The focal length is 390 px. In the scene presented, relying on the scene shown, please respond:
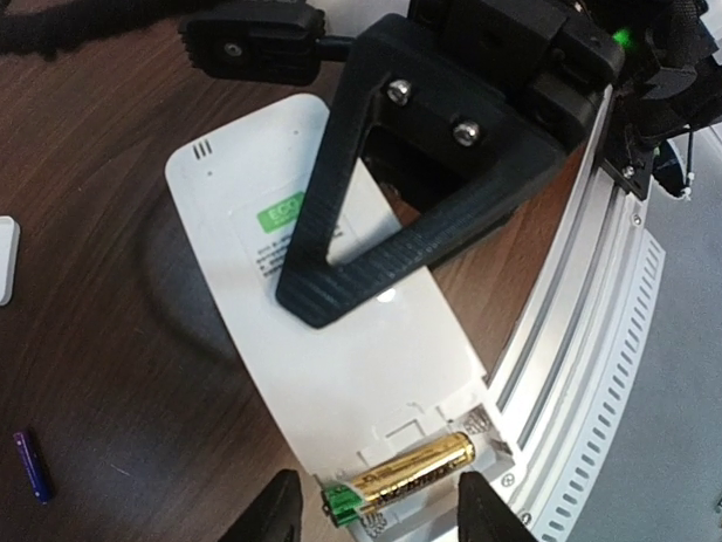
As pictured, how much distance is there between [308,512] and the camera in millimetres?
191

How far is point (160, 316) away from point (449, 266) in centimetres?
17.7

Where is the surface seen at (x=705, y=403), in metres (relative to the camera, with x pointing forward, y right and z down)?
(0.283, 0.356, 0.134)

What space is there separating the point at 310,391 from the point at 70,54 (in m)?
0.322

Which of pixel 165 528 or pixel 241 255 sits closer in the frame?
pixel 241 255

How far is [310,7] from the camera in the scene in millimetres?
115

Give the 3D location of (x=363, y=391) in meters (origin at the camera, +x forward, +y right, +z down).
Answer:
(0.095, 0.000, 0.030)

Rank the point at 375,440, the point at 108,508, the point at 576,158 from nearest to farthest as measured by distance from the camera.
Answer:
the point at 375,440, the point at 108,508, the point at 576,158

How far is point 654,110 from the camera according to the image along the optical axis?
29.0 centimetres

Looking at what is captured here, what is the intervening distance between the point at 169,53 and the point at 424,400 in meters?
0.290

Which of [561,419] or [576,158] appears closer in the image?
[561,419]

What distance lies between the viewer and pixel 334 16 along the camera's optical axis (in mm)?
124

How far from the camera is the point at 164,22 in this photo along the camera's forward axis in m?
0.245

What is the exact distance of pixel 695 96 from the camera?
0.786 ft

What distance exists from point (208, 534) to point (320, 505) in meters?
0.067

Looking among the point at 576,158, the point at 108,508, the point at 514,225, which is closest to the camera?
the point at 108,508

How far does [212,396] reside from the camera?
19.6 centimetres

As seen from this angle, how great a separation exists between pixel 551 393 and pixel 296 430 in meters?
0.218

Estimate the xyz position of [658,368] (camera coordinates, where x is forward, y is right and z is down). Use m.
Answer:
(0.274, 0.264, 0.084)

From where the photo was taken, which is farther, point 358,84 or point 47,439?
point 47,439

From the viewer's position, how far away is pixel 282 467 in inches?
7.68

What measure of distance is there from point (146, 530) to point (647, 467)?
38.1 centimetres

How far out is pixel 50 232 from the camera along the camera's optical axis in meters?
0.193
